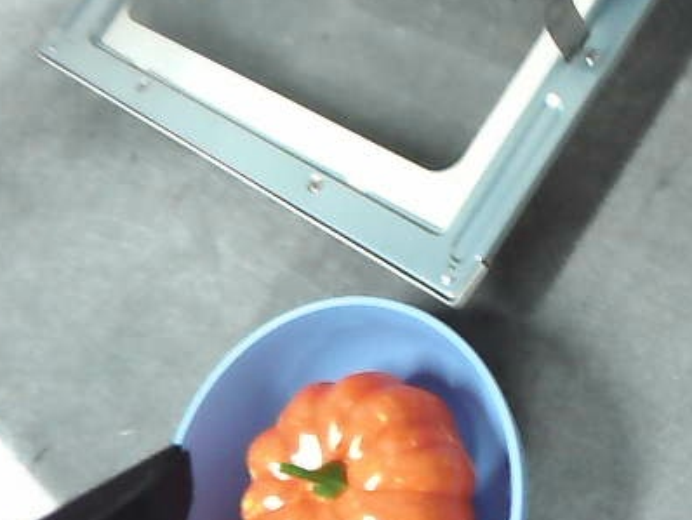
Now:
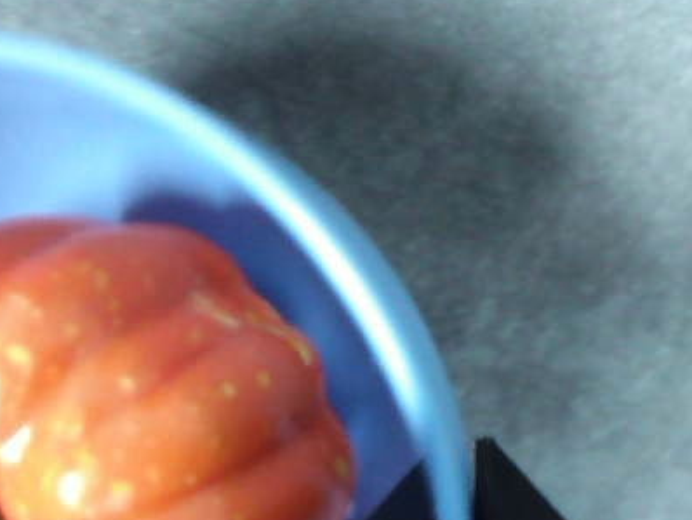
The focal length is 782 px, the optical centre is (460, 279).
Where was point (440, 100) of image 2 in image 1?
[528, 378]
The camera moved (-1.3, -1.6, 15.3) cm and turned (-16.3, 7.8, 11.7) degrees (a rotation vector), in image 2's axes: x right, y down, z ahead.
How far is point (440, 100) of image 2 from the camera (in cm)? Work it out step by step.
Match in image 1: (528, 378)
Lens distortion: small
With the camera's turn undone = (528, 378) rotated by (16.3, -7.8, -11.7) degrees = (417, 150)
Parallax in y = 150 - 100 = 50 px
Pixels from centre = 150 - 279 = -129 px
Depth = (focal length * move down - pixels from centre * move ahead) / parallax = (782 * (-1.6) - (-129) * 15.3) / 50 = (-1251.2 - (-1973.7)) / 50 = 722.5 / 50 = 14.4 cm
